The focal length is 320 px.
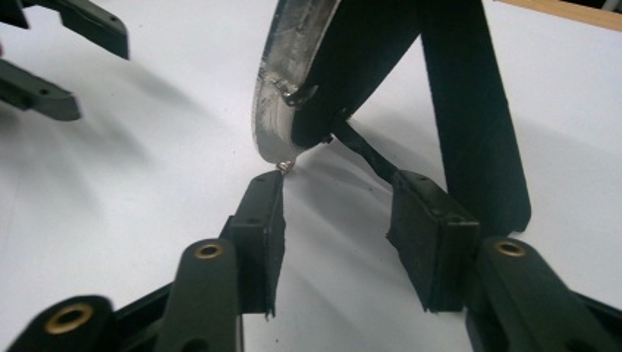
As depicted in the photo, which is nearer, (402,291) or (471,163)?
(471,163)

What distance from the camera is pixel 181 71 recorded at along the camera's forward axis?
27.2 centimetres

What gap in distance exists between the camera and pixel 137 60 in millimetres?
287

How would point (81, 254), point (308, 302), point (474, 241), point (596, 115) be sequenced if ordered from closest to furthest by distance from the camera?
point (474, 241), point (308, 302), point (81, 254), point (596, 115)

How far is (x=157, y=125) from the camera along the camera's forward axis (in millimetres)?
226

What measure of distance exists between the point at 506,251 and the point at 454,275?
0.044ft

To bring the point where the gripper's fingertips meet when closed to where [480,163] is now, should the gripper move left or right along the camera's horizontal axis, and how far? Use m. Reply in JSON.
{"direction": "right", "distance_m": 0.056}

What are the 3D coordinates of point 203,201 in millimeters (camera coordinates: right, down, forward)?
(-60, 14, 180)

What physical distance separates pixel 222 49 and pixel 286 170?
0.547 ft

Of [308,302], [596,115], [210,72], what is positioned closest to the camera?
[308,302]

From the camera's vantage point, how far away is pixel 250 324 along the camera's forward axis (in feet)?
0.45

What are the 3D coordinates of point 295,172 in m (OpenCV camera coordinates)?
(-0.008, -0.003, 0.191)

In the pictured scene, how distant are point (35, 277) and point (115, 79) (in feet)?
0.58

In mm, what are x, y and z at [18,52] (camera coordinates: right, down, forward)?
(-278, -119, 302)

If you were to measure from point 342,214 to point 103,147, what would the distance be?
16.8 centimetres

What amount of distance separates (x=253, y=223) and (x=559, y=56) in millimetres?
307

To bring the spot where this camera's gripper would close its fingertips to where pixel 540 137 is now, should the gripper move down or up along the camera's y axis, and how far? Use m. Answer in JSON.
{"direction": "up", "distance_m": 0.034}

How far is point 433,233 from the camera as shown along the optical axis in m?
0.07

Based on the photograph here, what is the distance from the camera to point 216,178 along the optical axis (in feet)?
0.62

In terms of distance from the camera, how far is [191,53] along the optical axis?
28.9 centimetres

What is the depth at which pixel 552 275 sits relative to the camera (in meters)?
0.06

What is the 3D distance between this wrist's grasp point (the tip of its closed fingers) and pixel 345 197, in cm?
6.5

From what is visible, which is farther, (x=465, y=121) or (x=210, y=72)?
(x=210, y=72)

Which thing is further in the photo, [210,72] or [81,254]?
[210,72]

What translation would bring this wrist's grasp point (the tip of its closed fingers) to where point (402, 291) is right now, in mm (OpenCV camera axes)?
(33, 43, 29)

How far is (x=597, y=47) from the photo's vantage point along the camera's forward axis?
0.27 m

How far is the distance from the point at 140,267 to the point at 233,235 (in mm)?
110
